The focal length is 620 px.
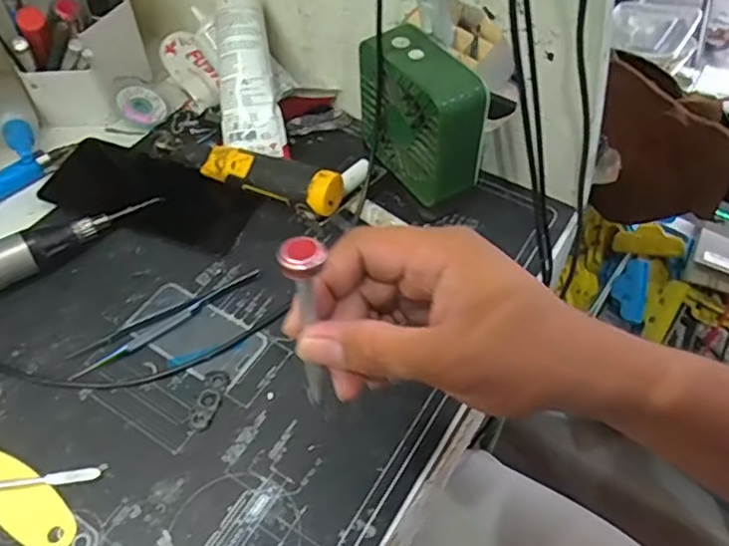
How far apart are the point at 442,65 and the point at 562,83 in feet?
0.264

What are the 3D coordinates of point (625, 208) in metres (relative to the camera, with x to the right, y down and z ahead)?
(0.331, -0.081, 0.791)

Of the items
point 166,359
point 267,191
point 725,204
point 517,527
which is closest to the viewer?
point 166,359

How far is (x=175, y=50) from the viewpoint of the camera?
1.811ft

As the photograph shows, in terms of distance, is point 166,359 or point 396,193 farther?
point 396,193

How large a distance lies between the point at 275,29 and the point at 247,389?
1.003 feet

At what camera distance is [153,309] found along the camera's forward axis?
42.0cm

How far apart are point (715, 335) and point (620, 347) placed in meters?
0.701

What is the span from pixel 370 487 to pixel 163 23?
47.6cm

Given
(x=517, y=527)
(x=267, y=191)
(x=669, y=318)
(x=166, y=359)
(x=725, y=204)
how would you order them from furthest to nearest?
1. (x=669, y=318)
2. (x=725, y=204)
3. (x=517, y=527)
4. (x=267, y=191)
5. (x=166, y=359)

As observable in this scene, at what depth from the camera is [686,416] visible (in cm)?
28.8

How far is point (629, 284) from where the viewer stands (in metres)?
0.926

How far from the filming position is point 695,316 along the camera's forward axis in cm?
88.8

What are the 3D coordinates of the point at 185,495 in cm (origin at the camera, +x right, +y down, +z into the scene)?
(-9.9, 12.4, 34.6)

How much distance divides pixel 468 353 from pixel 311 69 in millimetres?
357

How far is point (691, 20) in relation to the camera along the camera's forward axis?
88.0 cm

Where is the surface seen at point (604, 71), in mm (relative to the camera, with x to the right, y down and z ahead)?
(149, -125, 388)

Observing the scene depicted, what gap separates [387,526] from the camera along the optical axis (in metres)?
0.337

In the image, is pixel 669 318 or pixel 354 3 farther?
pixel 669 318

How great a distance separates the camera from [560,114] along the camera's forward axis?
428 millimetres

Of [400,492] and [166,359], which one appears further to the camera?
[166,359]

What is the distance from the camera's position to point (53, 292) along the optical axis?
1.406 ft

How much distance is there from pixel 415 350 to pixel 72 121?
0.422 metres
